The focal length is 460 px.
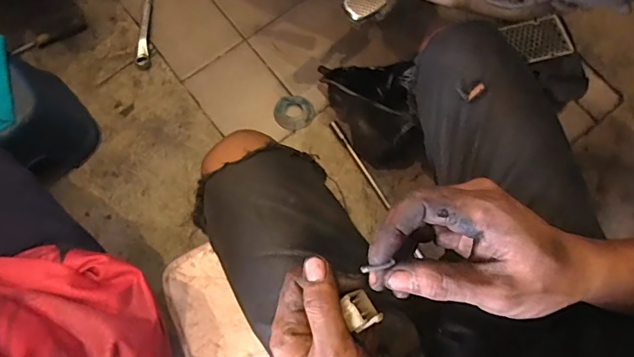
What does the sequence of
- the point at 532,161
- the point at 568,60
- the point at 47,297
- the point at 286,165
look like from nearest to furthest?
the point at 47,297
the point at 532,161
the point at 286,165
the point at 568,60

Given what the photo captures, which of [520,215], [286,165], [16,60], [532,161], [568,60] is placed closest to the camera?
[520,215]

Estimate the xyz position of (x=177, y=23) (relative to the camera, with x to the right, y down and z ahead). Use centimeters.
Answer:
(-27.9, -31.1, 92.5)

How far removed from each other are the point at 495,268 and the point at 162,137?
2.340ft

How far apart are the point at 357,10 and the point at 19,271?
1.536 feet

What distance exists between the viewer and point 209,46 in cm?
90.4

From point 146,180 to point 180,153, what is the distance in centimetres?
7.7

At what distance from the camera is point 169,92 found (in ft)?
2.852

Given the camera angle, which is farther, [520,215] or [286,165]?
[286,165]

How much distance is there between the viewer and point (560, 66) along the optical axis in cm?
82.4

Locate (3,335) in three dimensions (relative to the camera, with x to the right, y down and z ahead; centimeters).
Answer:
(-24.7, 12.4, 36.5)

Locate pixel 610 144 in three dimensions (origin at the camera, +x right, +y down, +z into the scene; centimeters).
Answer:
(53.7, -6.1, 84.6)

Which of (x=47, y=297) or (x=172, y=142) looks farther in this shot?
(x=172, y=142)

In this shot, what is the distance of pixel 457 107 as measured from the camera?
0.515 m

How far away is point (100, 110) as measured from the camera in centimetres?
88.1

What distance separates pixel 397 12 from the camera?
893 millimetres

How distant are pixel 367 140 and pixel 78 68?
573 millimetres

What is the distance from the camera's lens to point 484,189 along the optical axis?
269 millimetres

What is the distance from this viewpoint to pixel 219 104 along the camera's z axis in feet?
2.833

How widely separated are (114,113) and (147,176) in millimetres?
141

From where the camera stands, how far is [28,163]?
2.556ft

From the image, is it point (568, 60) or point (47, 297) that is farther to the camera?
point (568, 60)

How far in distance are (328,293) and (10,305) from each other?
0.306m
